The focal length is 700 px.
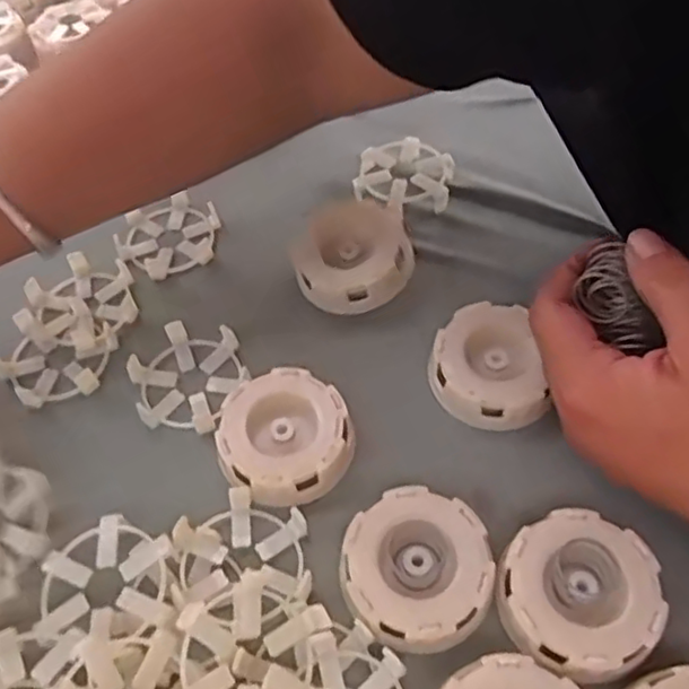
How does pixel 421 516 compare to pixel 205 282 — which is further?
pixel 205 282

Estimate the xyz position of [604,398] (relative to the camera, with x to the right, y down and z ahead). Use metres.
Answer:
(0.099, 0.020, 0.265)

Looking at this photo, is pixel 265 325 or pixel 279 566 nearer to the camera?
pixel 279 566

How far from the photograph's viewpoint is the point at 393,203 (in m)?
0.404

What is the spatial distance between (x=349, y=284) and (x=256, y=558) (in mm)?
144

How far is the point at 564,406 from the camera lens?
0.285 m

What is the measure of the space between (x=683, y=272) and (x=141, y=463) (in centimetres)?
25.4

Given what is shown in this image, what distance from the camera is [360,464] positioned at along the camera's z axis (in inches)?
13.03

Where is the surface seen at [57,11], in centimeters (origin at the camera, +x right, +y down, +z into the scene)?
(-20.9, -24.2, 50.7)

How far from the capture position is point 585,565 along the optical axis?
0.928ft

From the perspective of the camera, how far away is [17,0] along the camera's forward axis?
537 millimetres

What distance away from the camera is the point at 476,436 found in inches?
13.26

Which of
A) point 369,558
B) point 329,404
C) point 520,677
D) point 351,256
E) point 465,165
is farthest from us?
point 465,165

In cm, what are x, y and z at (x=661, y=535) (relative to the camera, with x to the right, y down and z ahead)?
(13.1, 7.9, 28.7)

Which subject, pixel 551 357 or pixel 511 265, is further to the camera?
pixel 511 265

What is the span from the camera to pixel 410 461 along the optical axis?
33.1cm

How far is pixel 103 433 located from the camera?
349 millimetres

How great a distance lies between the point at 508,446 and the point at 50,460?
0.223 m

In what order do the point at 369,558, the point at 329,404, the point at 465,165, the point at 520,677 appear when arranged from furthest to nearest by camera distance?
the point at 465,165, the point at 329,404, the point at 369,558, the point at 520,677

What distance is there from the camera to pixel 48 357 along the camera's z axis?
1.218 feet

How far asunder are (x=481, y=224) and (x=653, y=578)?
0.217 m

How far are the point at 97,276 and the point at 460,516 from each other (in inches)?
9.67

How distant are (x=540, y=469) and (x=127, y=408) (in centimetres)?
20.6
